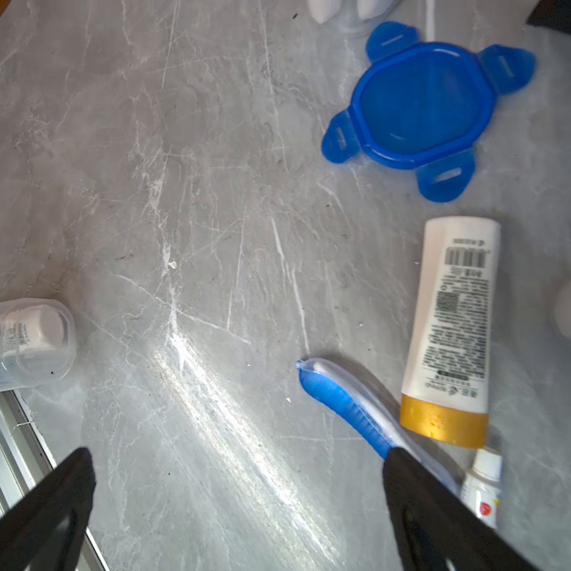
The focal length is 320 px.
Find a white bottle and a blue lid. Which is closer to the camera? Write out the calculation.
White bottle: at (480, 493), depth ~ 17.3 cm
Blue lid: at (416, 116), depth ~ 21.4 cm
Depths: 17.3 < 21.4
Closer to the camera: white bottle
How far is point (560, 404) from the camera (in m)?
0.180
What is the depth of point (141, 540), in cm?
25.5
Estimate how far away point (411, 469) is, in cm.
8.2
